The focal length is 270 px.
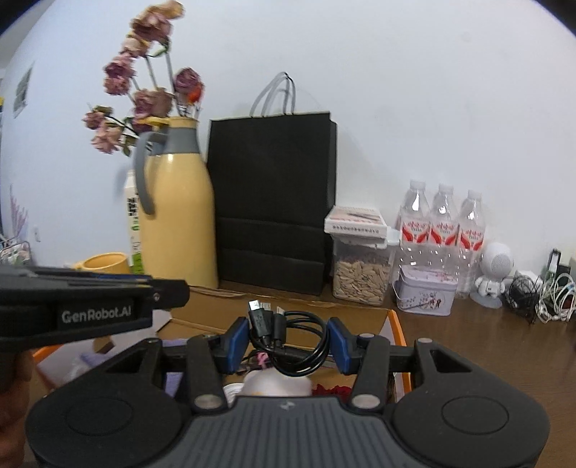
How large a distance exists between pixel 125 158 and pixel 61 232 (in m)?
0.631

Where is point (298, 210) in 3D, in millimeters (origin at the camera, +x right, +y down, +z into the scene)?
(17, -87, 460)

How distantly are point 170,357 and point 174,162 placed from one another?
37.2 centimetres

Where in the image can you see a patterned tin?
[425, 293]

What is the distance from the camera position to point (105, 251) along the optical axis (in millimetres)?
823

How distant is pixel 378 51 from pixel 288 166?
344mm

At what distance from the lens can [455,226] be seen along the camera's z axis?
445 millimetres

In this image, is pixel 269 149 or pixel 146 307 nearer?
pixel 146 307

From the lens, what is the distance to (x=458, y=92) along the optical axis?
39.5cm

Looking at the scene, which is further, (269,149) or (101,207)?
(101,207)

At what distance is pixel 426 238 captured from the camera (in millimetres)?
468

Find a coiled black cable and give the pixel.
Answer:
(288, 335)

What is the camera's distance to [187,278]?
1.378 feet

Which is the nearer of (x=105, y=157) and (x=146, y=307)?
(x=146, y=307)

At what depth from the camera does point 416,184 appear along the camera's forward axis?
0.457m

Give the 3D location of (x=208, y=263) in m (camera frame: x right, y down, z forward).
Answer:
(-0.139, 0.006, 0.453)

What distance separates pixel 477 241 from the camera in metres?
0.427

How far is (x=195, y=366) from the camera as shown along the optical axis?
7.2 centimetres

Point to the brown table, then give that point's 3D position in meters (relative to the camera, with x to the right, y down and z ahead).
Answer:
[468,342], at (0.279, 0.128, 0.333)

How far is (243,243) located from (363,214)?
0.232 metres
